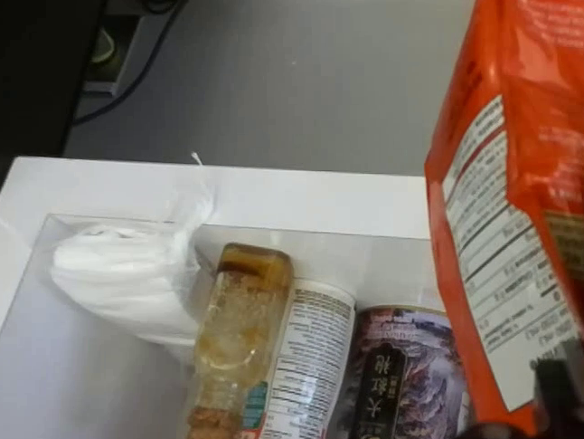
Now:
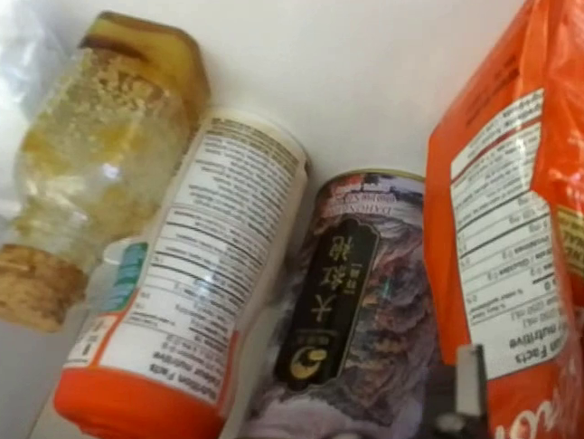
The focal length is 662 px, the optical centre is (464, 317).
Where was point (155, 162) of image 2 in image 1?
[271, 338]
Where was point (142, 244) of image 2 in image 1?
[263, 383]
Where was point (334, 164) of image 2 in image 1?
[370, 299]
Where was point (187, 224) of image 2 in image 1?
[290, 369]
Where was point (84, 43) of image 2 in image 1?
[221, 267]
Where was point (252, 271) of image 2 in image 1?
[330, 390]
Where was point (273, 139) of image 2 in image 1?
[335, 299]
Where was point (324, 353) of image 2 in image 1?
out of view
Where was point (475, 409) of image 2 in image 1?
on the gripper
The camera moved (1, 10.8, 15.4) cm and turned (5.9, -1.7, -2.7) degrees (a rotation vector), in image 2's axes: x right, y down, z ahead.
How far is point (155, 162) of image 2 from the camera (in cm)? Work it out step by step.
Same point in image 1: (271, 338)
Lens distortion: small
Without the rotation = (271, 338) rotated by (-5.9, 1.7, 2.7) degrees = (288, 398)
Disparity in y = 398 - 162 = 236 px
Pixels from centre = 398 - 317 = 81 px
Depth = (focal length * move down - pixels from centre * move ahead) / disparity = (662 * 10.8 - 81 * 15.4) / 236 = (7149.6 - 1247.4) / 236 = 5902.2 / 236 = 25.0 cm
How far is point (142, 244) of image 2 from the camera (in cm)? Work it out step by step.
Same point in image 1: (263, 383)
Lens distortion: small
Without the rotation = (263, 383) rotated by (-5.9, 1.7, 2.7) degrees = (277, 443)
Disparity in y = 443 - 244 = 199 px
Pixels from centre = 443 - 317 = 126 px
Depth = (focal length * move down - pixels from centre * move ahead) / disparity = (662 * 10.8 - 126 * 15.4) / 199 = (7149.6 - 1940.4) / 199 = 5209.2 / 199 = 26.2 cm
